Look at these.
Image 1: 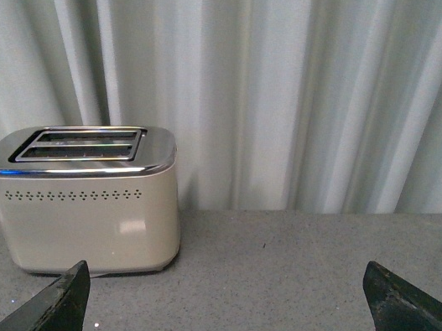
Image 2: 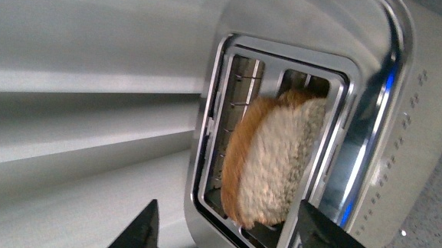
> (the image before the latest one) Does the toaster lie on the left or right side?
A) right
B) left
B
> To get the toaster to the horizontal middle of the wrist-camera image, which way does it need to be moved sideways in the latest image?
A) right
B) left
B
